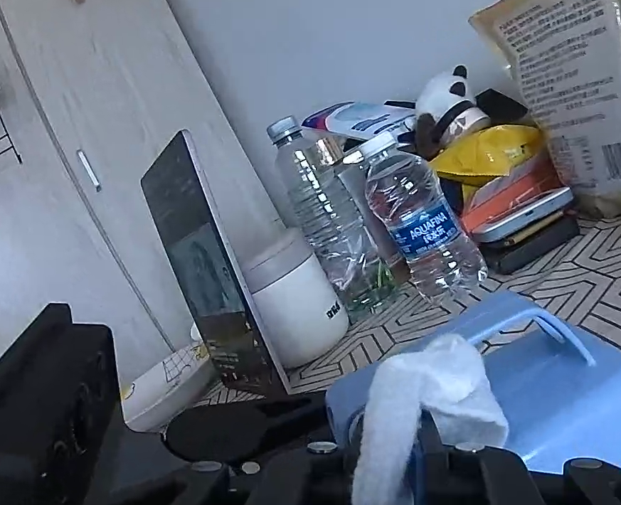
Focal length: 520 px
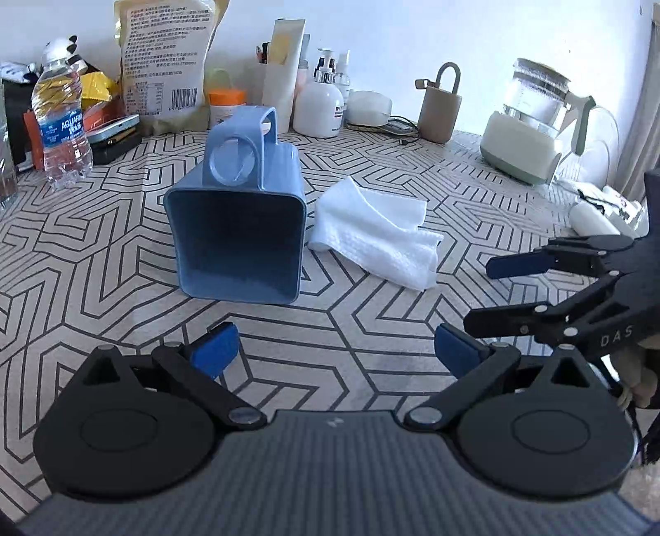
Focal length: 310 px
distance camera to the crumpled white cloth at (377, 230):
22.6 centimeters
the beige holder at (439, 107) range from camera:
51.3 centimeters
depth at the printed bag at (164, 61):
30.9 centimeters
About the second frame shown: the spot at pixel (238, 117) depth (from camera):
13.6 centimeters
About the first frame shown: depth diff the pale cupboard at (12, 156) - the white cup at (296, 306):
42.5 centimeters
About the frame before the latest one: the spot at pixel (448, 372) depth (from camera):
12.6 centimeters
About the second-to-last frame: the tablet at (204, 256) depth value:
46.5 centimeters
